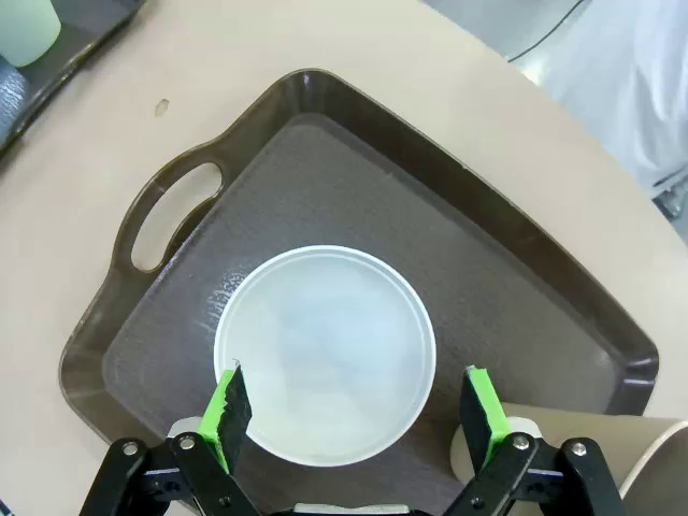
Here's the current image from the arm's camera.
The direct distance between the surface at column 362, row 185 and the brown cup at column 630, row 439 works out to 219 mm.
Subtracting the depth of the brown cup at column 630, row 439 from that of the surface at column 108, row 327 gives 106 mm.
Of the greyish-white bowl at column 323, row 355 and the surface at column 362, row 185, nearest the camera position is the greyish-white bowl at column 323, row 355.
